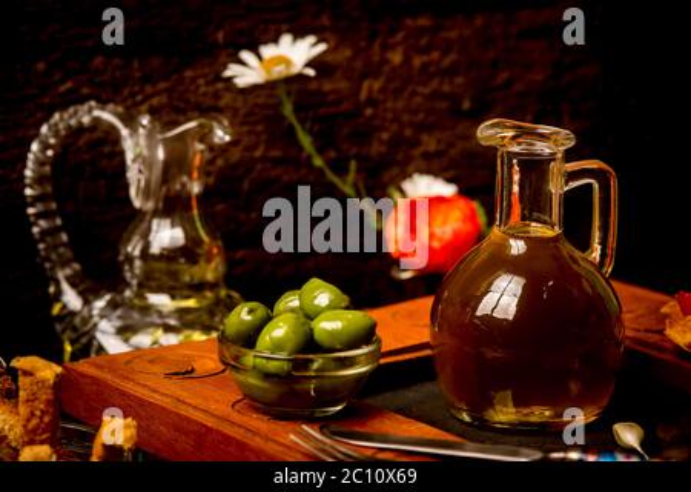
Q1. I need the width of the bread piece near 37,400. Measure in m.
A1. 0.018m.

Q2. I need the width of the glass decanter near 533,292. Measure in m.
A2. 0.085m.

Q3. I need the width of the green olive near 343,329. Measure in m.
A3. 0.018m.

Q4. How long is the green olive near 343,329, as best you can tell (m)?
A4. 0.029m.

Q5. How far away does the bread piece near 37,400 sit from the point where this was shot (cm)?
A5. 81.7cm.

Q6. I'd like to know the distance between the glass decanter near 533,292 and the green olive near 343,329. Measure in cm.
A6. 9.2cm.

